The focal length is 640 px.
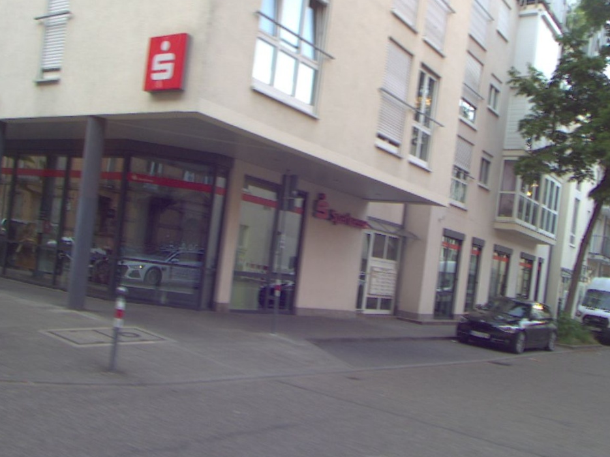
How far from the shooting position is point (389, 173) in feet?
46.7

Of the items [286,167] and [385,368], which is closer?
[385,368]

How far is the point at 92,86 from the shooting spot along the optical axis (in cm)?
1106

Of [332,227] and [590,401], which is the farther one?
[332,227]

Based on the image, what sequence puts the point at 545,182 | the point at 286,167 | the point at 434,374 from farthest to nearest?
the point at 545,182, the point at 286,167, the point at 434,374

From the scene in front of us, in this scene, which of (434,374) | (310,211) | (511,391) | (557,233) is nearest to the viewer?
(511,391)

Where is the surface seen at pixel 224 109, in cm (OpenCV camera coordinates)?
(-122, -174, 993)

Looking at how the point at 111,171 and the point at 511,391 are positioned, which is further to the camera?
the point at 111,171

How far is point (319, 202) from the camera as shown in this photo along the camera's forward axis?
1613 centimetres

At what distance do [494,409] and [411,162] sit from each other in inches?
314

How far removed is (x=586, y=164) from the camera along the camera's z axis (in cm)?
2290

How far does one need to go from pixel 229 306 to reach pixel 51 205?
667 cm

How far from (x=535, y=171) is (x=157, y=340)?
16.5m

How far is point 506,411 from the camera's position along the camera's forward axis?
798 cm

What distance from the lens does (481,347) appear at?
651 inches

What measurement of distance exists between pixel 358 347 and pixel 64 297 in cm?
578

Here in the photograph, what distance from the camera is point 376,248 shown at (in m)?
21.1

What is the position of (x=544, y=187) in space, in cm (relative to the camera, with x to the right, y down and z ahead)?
(1024, -169, 2740)

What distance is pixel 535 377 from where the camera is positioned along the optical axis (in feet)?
39.5

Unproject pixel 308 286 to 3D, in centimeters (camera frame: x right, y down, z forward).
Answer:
(11, 141, 1625)

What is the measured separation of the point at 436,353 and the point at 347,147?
15.6ft

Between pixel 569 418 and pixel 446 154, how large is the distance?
952 cm

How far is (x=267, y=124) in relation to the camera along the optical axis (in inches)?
425
